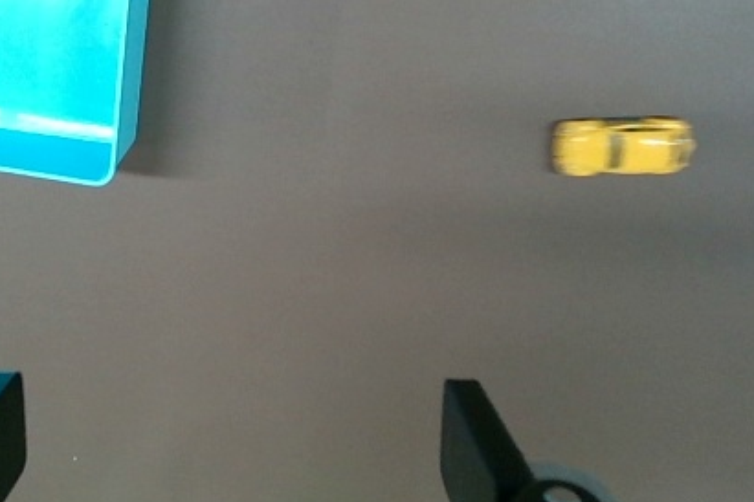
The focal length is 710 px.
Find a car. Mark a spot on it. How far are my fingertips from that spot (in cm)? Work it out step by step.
Where the fingertips would meet: at (234, 419), depth ~ 16.4 cm
Car: at (637, 143), depth ~ 57.3 cm
Ahead = object depth - fingertip depth = 57.3 - 16.4 = 40.9 cm
Right of the fingertips ~ 30.1 cm
Down from the fingertips ~ -6.8 cm
Total distance = sqrt(ahead**2 + right**2 + down**2) = sqrt(40.9**2 + 30.1**2 + (-6.8)**2) = 51.2 cm
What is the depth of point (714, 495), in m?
0.664
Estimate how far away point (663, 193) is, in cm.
61.1
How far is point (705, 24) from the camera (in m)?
0.582
